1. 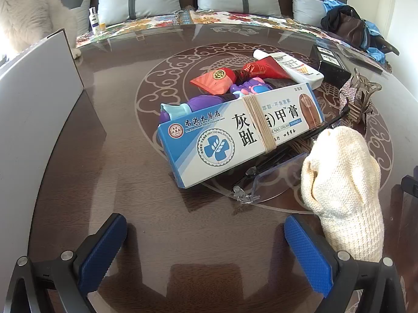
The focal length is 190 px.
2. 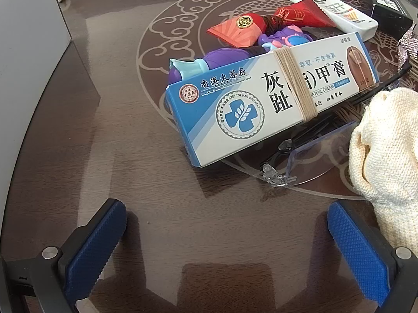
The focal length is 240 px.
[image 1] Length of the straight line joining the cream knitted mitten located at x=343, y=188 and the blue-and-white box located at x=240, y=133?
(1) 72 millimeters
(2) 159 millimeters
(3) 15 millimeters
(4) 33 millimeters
(1)
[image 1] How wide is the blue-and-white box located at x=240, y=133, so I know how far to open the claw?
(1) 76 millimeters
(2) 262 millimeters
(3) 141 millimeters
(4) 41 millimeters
(4)
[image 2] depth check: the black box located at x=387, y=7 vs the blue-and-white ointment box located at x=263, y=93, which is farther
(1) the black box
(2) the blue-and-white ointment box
(1)
